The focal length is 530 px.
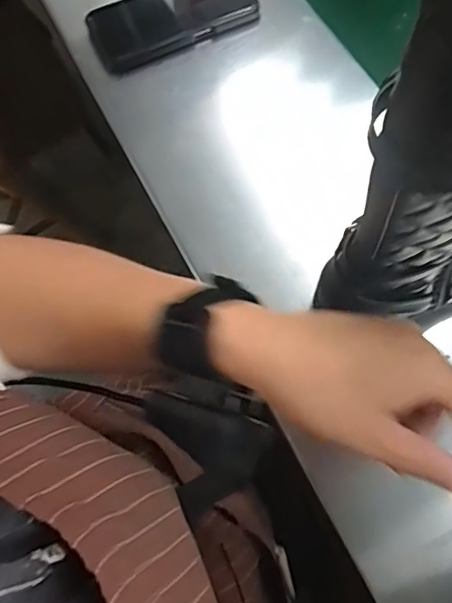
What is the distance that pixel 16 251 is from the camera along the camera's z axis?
0.35 m

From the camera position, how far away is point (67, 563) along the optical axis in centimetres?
22.9

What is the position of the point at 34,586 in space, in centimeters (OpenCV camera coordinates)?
(-6.4, 9.9, 22.0)

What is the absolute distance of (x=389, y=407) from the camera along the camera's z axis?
247mm

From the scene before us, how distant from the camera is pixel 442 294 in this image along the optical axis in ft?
1.13

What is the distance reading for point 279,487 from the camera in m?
0.45

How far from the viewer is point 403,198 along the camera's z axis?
203 mm

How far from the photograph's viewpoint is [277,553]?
16.95 inches

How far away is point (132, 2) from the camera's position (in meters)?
0.54

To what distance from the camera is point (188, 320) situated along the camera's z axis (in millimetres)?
272
